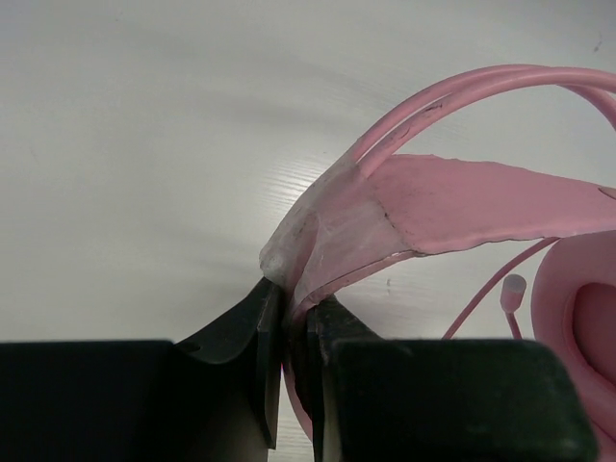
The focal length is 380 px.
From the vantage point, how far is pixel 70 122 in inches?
11.14

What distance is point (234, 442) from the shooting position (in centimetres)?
6.2

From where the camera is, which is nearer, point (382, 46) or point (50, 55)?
point (50, 55)

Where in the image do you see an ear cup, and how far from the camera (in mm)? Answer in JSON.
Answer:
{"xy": [577, 332], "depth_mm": 180}

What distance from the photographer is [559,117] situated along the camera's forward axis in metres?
0.401

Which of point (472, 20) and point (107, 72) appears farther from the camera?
point (472, 20)

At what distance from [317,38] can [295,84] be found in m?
0.052

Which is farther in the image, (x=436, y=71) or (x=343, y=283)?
(x=436, y=71)

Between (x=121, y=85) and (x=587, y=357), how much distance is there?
354 millimetres

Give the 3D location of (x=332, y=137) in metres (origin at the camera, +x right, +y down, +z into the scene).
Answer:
(0.019, -0.088, 0.334)

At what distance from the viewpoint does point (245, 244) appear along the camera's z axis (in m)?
0.305

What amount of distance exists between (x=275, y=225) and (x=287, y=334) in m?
0.206

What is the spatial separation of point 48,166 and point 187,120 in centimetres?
10.7

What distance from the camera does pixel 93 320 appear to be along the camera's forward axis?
27.1 cm

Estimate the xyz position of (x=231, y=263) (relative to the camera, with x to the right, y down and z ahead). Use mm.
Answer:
(-63, 21, 300)

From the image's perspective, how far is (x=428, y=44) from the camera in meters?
0.371

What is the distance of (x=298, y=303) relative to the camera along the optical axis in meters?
0.108

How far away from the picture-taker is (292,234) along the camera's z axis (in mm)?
126
